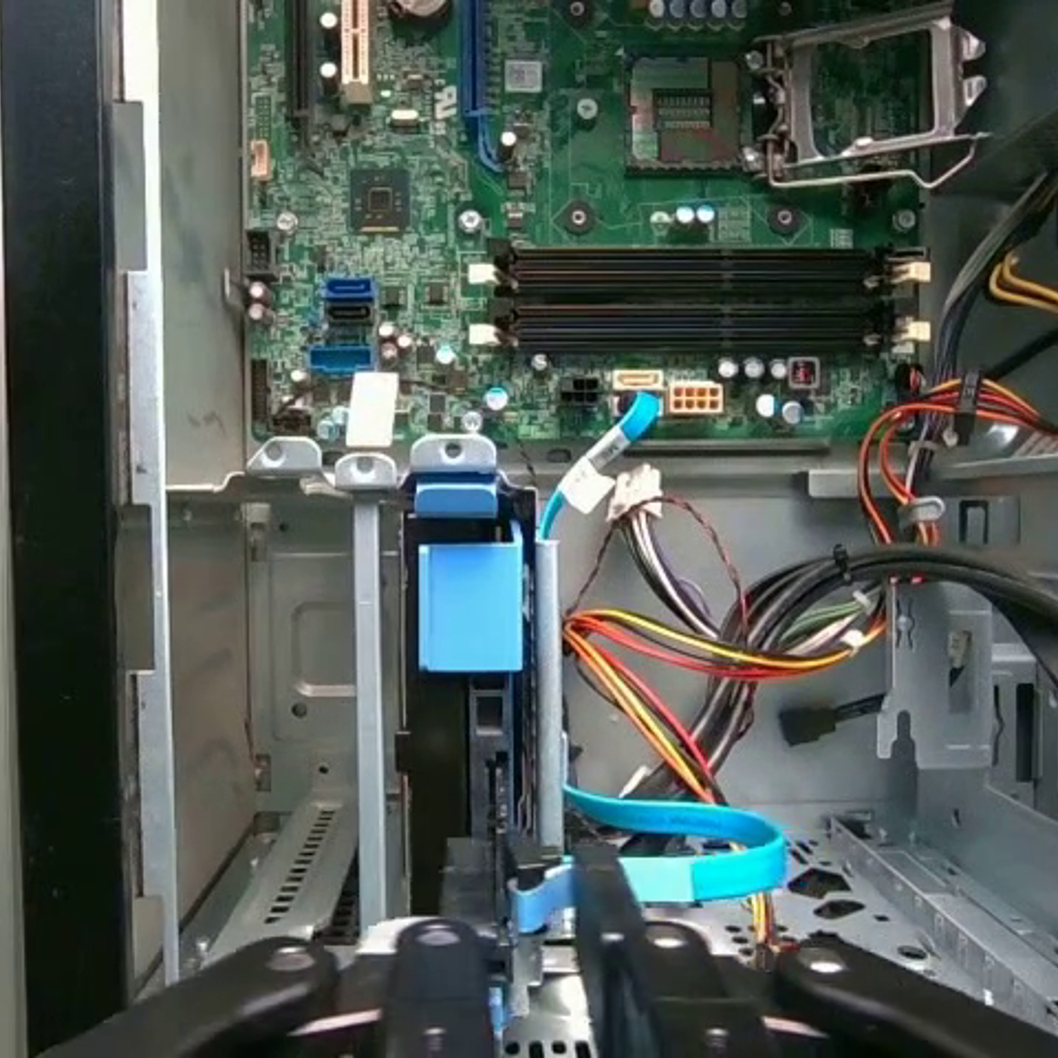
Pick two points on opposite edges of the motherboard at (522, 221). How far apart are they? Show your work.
Physical size ~ 24.3 cm
Opposite edges: (247, 221), (918, 221)
Apparent size = 918 - 247 = 671 px
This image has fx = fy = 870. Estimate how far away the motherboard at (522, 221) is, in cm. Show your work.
Distance = focal length * physical size / apparent size = 870 * 24.3 / 671 = 31.5 cm
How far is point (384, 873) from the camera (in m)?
0.18
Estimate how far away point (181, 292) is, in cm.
25.1
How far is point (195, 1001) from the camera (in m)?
0.10
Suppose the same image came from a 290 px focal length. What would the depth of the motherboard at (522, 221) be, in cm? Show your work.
Distance = focal length * physical size / apparent size = 290 * 24.3 / 671 = 10.5 cm
